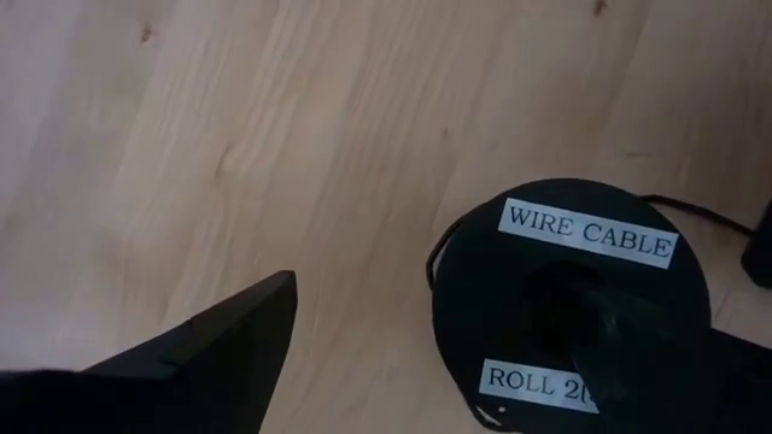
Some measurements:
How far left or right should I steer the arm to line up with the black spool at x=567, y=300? 1.4 inches right
